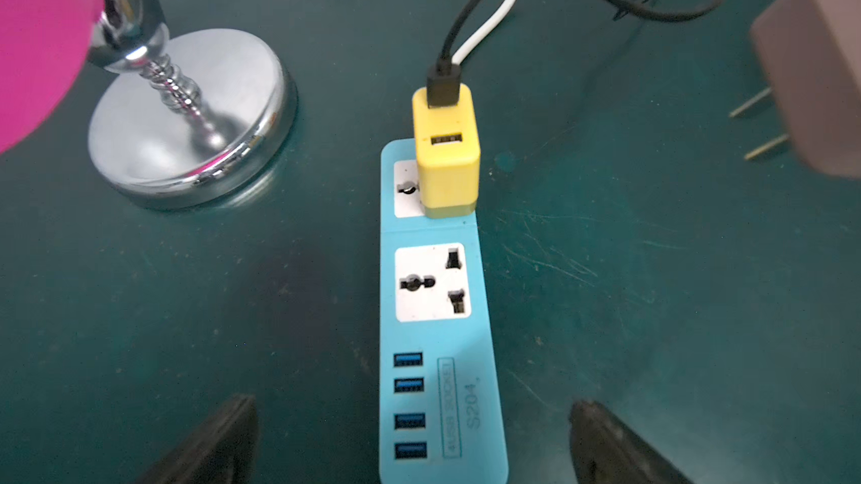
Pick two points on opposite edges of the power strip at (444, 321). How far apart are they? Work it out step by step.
Physical size ≈ 4.7 cm
Edge pixels: (379, 321), (489, 321)
Size in the image = 489 - 379 = 110 px
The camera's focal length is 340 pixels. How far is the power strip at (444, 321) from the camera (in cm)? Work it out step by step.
Distance from the camera = focal length * physical size / size in the image = 340 * 4.7 / 110 = 14.5 cm
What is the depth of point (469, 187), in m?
0.144
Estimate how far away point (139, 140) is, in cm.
23.2
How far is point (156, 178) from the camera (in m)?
0.217
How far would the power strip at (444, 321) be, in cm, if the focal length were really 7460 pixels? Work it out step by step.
Distance from the camera = focal length * physical size / size in the image = 7460 * 4.7 / 110 = 318.7 cm
